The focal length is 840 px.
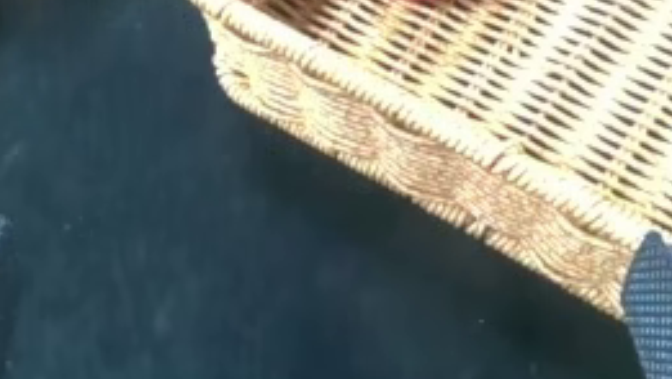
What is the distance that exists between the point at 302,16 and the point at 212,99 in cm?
4.8

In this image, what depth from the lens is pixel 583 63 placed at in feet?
1.061

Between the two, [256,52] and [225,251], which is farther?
[225,251]

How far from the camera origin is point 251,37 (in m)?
0.271

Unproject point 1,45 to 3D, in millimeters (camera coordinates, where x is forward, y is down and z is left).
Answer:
(361, -62, 145)

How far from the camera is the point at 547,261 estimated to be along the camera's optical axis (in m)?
0.284

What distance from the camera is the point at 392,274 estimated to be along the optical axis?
0.303 meters

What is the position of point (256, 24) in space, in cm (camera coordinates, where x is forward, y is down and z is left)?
(26.9, -5.1, 2.5)

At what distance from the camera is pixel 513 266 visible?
0.300 meters

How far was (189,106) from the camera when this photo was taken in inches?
13.36

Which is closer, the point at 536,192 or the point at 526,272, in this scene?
the point at 536,192

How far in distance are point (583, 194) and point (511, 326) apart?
7.4 centimetres

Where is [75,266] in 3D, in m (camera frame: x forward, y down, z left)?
(0.316, 0.030, 0.101)

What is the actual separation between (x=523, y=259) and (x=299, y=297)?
0.261 ft

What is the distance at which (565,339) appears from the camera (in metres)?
0.288

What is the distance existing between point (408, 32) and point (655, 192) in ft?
0.357

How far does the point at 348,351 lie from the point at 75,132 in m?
0.145

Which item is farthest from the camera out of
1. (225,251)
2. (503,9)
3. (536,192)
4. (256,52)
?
(503,9)

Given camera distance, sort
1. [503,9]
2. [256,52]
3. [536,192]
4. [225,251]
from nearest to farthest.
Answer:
[536,192] < [256,52] < [225,251] < [503,9]

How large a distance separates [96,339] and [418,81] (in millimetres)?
155

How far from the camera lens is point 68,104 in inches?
13.61

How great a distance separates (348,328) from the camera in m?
0.296

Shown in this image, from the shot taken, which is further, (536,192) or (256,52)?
(256,52)
